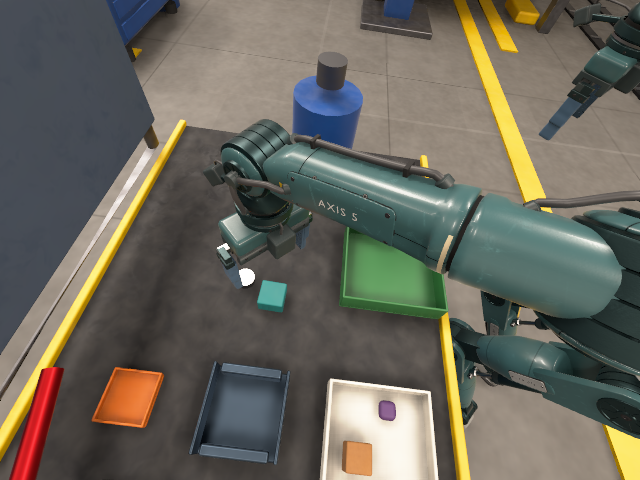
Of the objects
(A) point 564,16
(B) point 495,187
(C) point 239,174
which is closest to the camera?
(C) point 239,174

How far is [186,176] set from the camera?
778mm

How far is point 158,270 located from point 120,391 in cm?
22.8

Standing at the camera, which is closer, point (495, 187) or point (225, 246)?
point (225, 246)

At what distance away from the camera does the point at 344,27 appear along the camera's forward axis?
3.00 metres

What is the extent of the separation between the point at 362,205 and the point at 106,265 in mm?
616

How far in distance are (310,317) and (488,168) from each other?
6.442 feet

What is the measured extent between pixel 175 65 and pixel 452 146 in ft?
7.20

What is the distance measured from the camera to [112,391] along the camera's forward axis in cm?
50.1

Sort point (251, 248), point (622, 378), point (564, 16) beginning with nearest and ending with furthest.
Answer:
point (251, 248), point (622, 378), point (564, 16)

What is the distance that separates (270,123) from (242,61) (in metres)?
2.65

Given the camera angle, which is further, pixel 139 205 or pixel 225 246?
pixel 139 205

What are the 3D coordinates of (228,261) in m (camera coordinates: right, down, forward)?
(-0.117, 0.027, 0.386)

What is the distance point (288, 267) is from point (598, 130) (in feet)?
10.04

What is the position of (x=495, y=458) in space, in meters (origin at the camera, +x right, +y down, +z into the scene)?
(0.666, 0.830, 1.148)

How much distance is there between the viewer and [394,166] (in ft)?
0.73

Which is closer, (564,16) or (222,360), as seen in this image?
(222,360)

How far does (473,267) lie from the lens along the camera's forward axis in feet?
0.61

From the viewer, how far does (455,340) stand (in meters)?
0.89

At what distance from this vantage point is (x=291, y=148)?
0.26 metres

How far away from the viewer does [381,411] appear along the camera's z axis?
20.01 inches

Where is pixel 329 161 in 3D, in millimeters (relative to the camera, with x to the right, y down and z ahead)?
(8, -63, 244)

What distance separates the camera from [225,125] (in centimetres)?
203.5
